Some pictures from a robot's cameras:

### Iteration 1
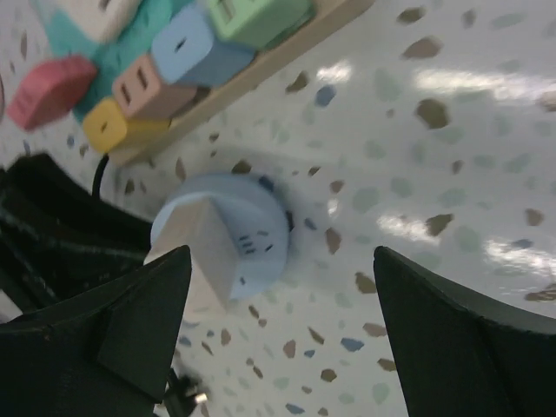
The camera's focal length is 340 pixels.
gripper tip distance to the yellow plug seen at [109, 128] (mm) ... 162

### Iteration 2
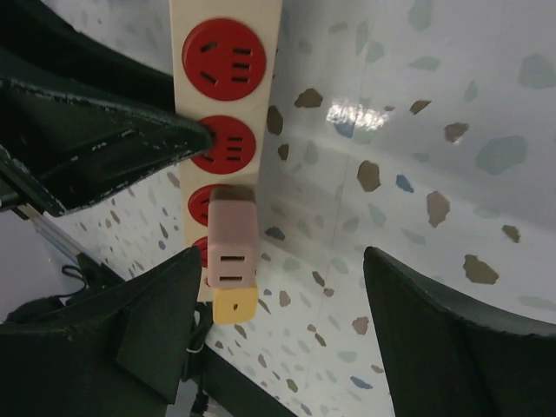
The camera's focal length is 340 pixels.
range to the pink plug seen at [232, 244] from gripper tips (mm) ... 34
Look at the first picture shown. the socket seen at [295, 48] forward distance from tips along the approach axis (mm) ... 140
